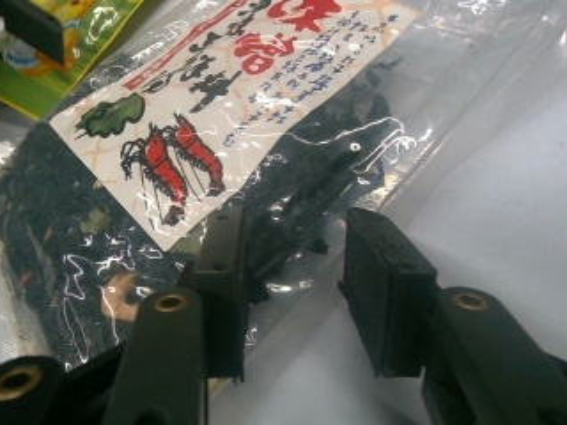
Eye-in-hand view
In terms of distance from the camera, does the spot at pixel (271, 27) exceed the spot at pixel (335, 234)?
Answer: yes
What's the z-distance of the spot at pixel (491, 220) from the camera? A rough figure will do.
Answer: ~0.12 m
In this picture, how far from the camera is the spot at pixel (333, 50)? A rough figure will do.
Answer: ~0.12 m
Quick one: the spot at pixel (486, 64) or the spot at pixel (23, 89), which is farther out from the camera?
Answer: the spot at pixel (23, 89)
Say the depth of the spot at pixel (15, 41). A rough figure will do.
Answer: ~0.24 m
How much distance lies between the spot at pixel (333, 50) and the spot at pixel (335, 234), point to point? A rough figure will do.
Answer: ~0.06 m
